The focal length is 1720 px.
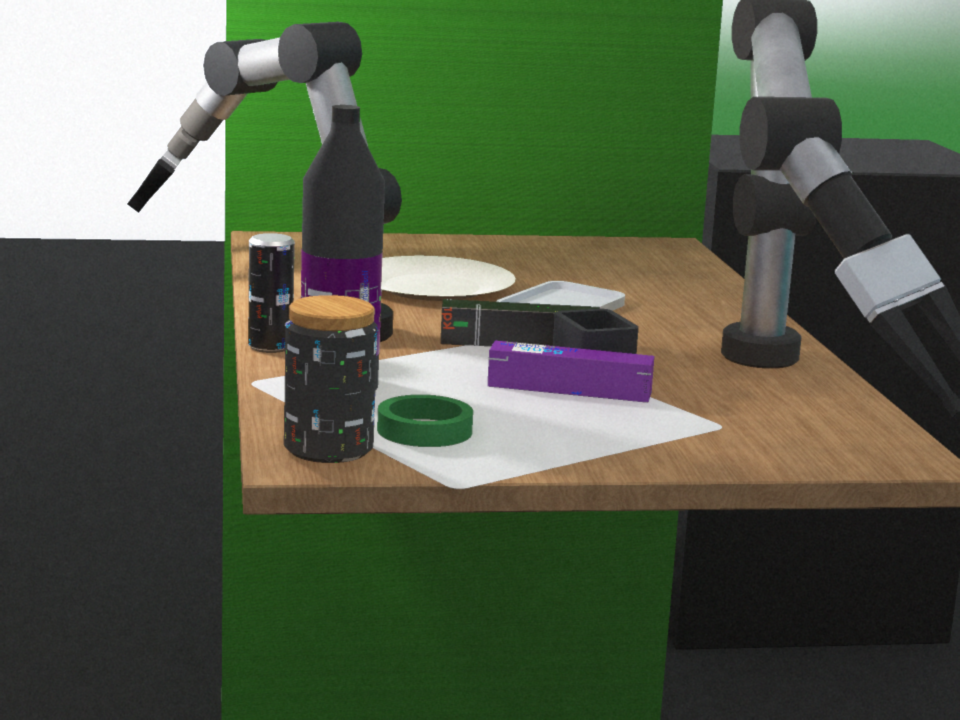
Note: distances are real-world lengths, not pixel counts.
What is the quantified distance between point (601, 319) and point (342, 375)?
0.482 m

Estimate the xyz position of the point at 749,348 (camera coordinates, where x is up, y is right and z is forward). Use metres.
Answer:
(0.014, 0.323, 2.056)

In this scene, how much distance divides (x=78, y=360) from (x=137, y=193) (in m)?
2.682

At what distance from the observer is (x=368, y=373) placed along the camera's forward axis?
166.6 centimetres

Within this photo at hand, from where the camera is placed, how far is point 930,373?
1.603 m

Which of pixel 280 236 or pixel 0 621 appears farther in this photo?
pixel 0 621

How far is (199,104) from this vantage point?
225.2cm

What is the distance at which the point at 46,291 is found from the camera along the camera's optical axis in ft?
18.290

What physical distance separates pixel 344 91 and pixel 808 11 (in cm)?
55.5

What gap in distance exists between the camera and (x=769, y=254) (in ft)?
6.689

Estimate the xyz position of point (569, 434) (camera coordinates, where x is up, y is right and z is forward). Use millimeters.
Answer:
(-78, 93, 1793)

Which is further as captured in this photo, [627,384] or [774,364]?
[774,364]

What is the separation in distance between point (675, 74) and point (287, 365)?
3.943ft

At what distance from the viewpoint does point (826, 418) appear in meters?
1.887

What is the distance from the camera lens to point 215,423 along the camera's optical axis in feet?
14.460

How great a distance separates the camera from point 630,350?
1.967 meters

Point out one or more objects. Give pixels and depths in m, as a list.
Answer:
- plate (441, 277): 2.401 m
- box (570, 371): 1.915 m
